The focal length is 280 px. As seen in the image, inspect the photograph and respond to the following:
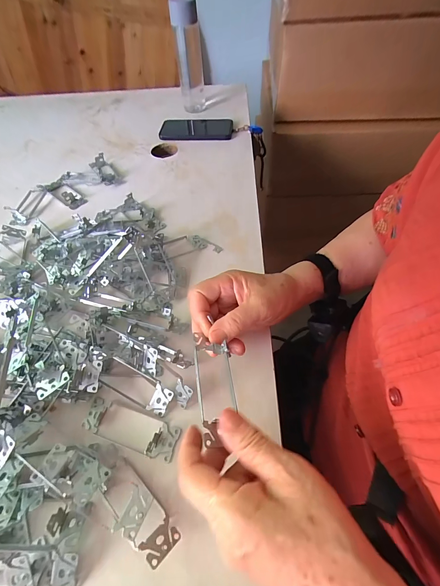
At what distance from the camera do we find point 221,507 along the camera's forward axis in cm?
17.2

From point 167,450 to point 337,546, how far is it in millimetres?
176

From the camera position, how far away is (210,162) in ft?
1.917

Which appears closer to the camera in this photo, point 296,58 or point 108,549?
point 108,549

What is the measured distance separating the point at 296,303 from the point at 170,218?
276mm

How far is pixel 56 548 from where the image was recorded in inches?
9.13

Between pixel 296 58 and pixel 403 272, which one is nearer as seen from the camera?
pixel 403 272

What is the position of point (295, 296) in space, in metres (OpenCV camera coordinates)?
(0.087, 0.005, 0.324)

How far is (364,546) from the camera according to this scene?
0.163 m

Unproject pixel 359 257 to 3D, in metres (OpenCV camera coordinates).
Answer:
(0.180, -0.046, 0.361)

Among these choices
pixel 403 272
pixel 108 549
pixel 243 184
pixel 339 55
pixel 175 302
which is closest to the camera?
pixel 403 272

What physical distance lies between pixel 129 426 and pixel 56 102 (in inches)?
30.86

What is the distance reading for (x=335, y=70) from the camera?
2.172 feet

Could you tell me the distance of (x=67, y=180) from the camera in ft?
1.798

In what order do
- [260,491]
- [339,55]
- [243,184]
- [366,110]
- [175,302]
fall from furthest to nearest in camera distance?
[366,110]
[339,55]
[243,184]
[175,302]
[260,491]

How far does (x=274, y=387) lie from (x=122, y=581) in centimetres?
21.3

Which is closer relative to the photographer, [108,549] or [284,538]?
[284,538]

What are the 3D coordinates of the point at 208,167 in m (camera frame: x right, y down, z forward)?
(-0.022, -0.256, 0.571)

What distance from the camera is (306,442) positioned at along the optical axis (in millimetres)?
354

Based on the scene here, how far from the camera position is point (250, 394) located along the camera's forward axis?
1.045ft

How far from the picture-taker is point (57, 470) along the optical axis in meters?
0.252

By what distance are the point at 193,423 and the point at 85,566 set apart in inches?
5.54

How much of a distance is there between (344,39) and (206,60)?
0.378 metres
